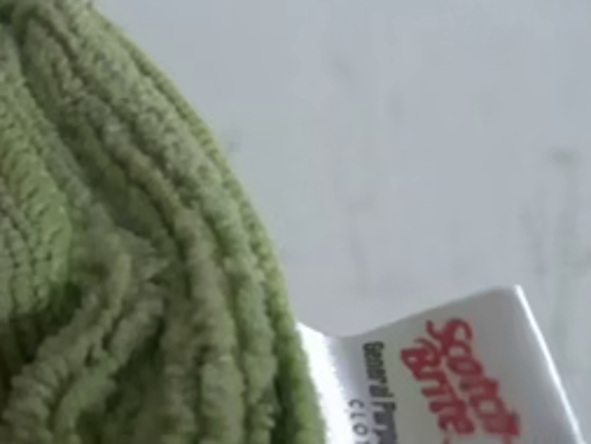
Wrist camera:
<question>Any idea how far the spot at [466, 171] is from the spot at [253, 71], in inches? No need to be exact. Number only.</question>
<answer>3</answer>
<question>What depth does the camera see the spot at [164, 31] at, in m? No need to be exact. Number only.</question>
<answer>0.21</answer>
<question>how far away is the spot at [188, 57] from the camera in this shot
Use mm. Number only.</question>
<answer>217</answer>
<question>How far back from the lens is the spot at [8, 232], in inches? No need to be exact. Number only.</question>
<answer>4</answer>
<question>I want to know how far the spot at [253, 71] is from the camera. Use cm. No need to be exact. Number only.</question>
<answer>22</answer>
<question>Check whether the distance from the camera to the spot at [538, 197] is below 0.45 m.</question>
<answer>Yes.</answer>
